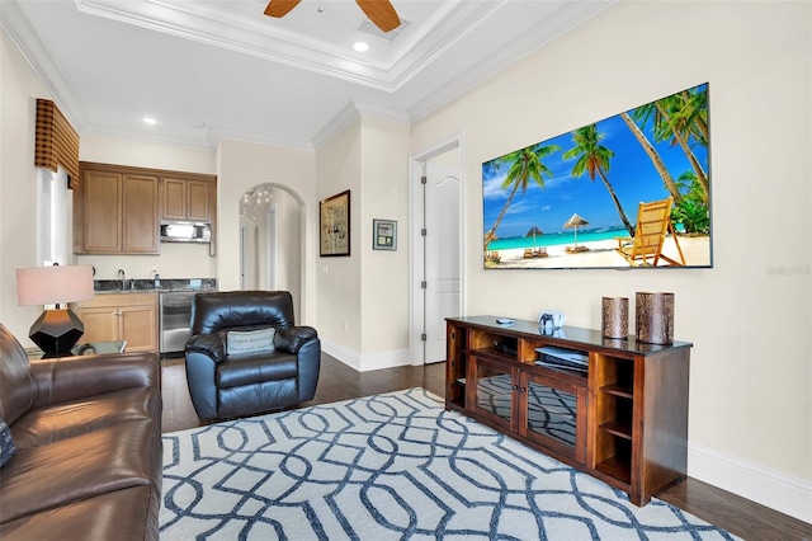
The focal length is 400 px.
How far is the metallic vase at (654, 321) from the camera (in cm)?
205.9
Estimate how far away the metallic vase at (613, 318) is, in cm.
223.4
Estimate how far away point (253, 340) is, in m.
3.161
